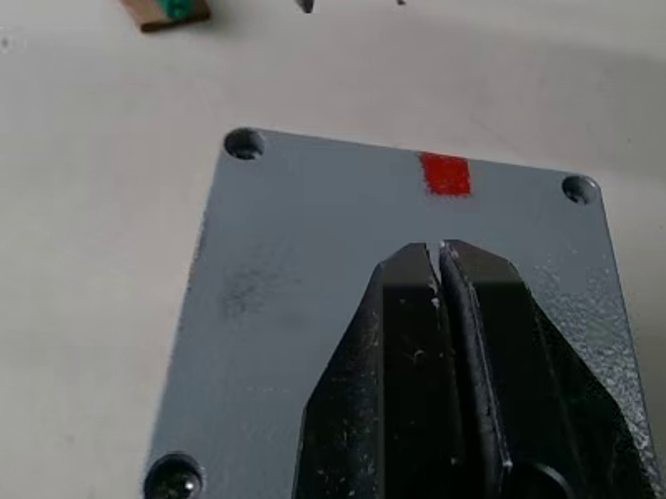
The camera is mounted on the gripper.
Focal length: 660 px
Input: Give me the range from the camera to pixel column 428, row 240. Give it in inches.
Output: It's about 4.6 inches away.
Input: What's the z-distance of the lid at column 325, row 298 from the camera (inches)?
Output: I'd say 4.3 inches.
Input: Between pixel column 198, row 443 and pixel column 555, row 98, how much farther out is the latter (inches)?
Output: Something like 4.9 inches.
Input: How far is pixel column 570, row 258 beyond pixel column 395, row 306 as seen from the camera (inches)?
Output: I'd say 1.6 inches.
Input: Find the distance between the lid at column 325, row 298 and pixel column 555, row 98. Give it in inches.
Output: 6.0 inches
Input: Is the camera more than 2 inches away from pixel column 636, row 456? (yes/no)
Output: yes
